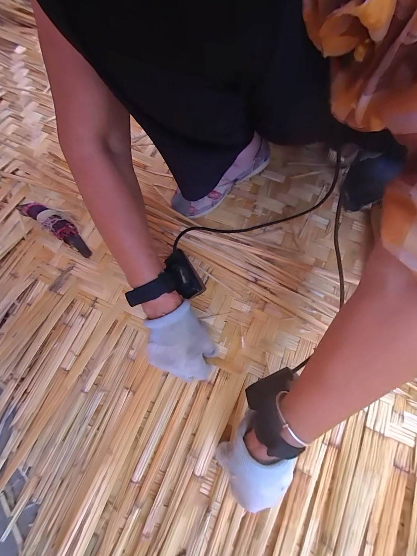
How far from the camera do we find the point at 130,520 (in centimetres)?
32.3

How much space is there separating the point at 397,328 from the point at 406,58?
0.181 metres

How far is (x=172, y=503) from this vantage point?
32.2cm

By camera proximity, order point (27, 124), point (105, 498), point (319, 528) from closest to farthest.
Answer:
1. point (105, 498)
2. point (319, 528)
3. point (27, 124)

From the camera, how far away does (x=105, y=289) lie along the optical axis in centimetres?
42.1

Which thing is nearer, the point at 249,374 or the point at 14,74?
the point at 249,374

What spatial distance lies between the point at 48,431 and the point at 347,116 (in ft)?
1.850

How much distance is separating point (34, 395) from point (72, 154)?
1.178ft

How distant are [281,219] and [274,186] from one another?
8.0 cm

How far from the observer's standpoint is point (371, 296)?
7.80 inches

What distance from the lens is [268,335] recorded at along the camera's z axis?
0.401 m

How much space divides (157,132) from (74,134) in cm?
10.6

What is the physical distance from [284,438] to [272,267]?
0.862 feet

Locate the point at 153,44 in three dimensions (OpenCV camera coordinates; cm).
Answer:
(-4.7, -20.1, 20.6)

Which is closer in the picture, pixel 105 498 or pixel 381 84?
pixel 381 84

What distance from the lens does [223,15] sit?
8.57 inches

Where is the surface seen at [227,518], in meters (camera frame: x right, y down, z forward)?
(0.025, 0.327, 0.326)

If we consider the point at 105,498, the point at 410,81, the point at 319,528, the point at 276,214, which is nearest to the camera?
the point at 410,81

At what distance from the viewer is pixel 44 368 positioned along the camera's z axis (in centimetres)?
38.5

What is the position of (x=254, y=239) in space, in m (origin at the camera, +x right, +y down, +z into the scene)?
(0.088, -0.073, 0.453)

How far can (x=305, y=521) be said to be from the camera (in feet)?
1.075

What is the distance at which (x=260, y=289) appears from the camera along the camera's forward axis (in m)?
0.420

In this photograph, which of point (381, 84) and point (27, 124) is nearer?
point (381, 84)
